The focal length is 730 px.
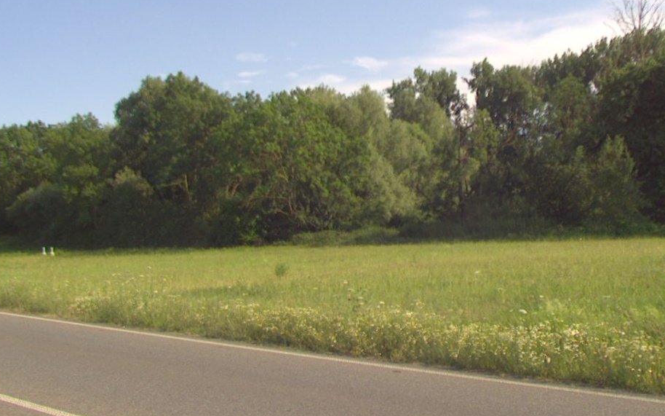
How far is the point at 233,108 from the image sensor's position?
75.9m

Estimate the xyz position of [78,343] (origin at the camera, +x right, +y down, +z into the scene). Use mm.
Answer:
(-3969, 2060, 11448)

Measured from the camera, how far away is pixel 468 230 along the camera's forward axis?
172 feet

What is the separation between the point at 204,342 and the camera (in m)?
11.2

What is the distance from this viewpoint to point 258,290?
16925 millimetres

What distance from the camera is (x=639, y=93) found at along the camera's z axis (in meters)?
50.0

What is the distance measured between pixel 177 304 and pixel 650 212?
44.4m

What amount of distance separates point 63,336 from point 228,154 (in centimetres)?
5561

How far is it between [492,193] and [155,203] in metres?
39.5

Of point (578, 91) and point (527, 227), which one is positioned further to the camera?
point (578, 91)

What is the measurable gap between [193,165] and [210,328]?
205 feet

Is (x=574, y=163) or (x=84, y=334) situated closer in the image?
(x=84, y=334)

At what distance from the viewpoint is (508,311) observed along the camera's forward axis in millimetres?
10450

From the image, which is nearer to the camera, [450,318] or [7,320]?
[450,318]

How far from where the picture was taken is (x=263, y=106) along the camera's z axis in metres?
63.0

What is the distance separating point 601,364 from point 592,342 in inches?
19.8

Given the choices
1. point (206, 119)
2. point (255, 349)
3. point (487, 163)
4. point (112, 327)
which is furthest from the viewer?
point (206, 119)

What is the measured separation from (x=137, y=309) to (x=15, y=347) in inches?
143

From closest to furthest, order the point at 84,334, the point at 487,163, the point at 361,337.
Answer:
the point at 361,337 → the point at 84,334 → the point at 487,163

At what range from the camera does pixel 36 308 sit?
17.0 meters

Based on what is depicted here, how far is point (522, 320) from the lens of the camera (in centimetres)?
955

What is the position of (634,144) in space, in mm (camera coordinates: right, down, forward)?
(21151, -4305, 50133)

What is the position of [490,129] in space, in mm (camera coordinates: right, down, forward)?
(11732, -5606, 53392)
